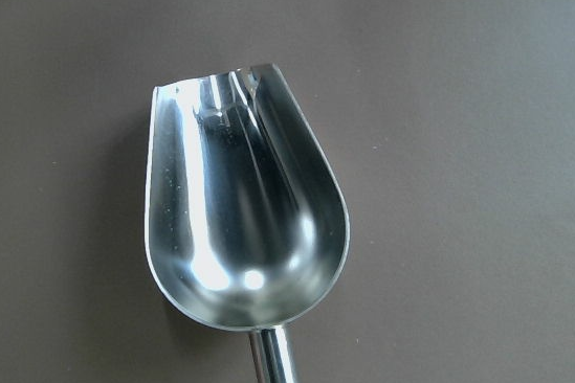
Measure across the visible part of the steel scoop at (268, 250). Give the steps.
True span ≈ 10.1 cm
Opposite edges: (147, 250), (346, 250)
Apparent span = 346 − 147 = 199 px
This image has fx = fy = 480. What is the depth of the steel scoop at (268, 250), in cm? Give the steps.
Depth = focal length × true span ÷ apparent span = 480 × 10.1 ÷ 199 = 24.4 cm
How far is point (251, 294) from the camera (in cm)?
24.7
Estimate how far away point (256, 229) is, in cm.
25.5
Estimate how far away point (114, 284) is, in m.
0.271
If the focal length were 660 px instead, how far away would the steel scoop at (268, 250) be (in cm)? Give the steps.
Depth = focal length × true span ÷ apparent span = 660 × 10.1 ÷ 199 = 33.5 cm
